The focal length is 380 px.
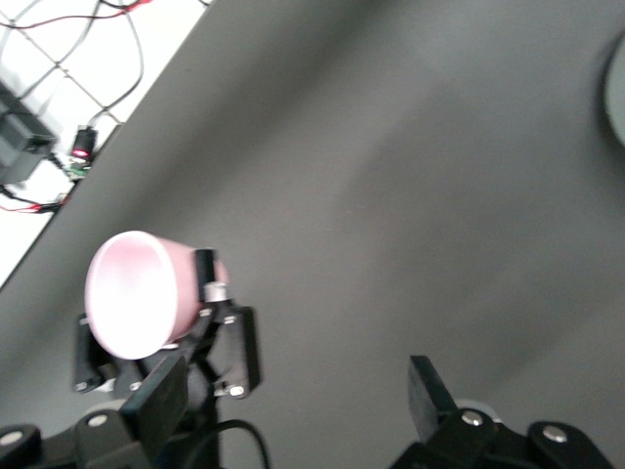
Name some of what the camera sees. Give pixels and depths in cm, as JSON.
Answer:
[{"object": "pink cup", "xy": [137, 293], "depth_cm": 28.7}]

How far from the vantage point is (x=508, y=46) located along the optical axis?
53.0 centimetres

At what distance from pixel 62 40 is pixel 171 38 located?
19.2cm

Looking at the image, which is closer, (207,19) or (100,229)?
(207,19)

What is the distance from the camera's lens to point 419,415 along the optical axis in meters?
0.131

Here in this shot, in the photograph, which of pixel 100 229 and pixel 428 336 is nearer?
pixel 428 336

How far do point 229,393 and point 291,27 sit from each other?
0.521m

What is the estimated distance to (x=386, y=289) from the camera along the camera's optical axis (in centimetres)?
62.3

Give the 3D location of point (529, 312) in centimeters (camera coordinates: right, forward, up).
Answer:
(34.2, 59.9, -12.2)

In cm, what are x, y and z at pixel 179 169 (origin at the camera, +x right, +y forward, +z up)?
(-22.8, 63.2, 11.1)

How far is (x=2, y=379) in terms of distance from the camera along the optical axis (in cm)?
77.1

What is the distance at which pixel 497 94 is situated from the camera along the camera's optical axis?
1.784ft

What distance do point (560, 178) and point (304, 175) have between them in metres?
0.383

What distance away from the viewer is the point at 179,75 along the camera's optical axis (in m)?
0.602

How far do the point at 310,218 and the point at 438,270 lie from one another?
0.223 metres

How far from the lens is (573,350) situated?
60.1 cm

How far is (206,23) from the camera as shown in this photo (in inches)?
22.90
